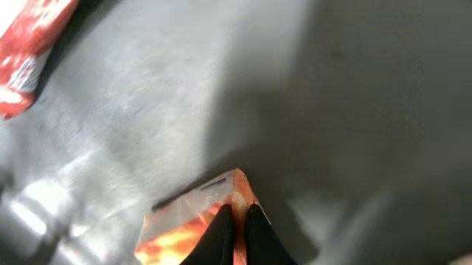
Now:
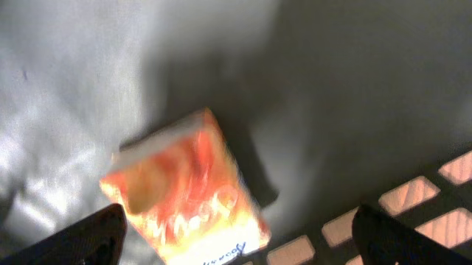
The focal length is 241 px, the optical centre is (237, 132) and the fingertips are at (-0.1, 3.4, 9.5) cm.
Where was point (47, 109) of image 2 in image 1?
[97, 158]
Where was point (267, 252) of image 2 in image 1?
out of view
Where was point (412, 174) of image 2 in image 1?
out of view
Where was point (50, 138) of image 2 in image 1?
[97, 186]
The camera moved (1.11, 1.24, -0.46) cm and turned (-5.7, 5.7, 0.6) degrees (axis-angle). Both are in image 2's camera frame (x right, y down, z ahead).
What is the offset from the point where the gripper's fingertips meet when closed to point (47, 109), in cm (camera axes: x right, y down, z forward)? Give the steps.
In image 1: (97, 158)
Lens distortion: small
Corrected for the turn = (97, 158) rotated by (5.7, -5.7, -0.6) degrees = (64, 137)
Parallax in y = 137 - 109 = 28 px
Pixels from centre = 137 - 132 = 5 px
Depth = (focal length × move down - pixels from centre × move ahead) / parallax = (241 × 1.24 - 5 × (-0.46)) / 28 = (298.84 - (-2.3)) / 28 = 301.14 / 28 = 10.8 cm
Right of the camera ≈ -8.7 cm
Down from the camera ≈ -1.1 cm
From the fingertips = (right, down, depth) - fingertips = (-8.7, -1.1, 10.8) - (-0.1, 3.4, 9.5) = (-8.6, -4.5, 1.3) cm
Between the fingers? no
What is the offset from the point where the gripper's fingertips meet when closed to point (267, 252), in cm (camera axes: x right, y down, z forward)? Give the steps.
In image 1: out of view, so can't triangulate
Depth by eye ≈ 14.1 cm
Right of the camera = (x - centre x) × depth / focal length = (267 - 237) × 14.1 / 241 = 1.8 cm
Down from the camera = (y - centre y) × depth / focal length = (252 - 132) × 14.1 / 241 = 7.0 cm
From the fingertips = (right, down, depth) - fingertips = (1.8, 7.0, 14.1) - (-0.1, 3.4, 9.5) = (1.9, 3.6, 4.6) cm
Between the fingers? no
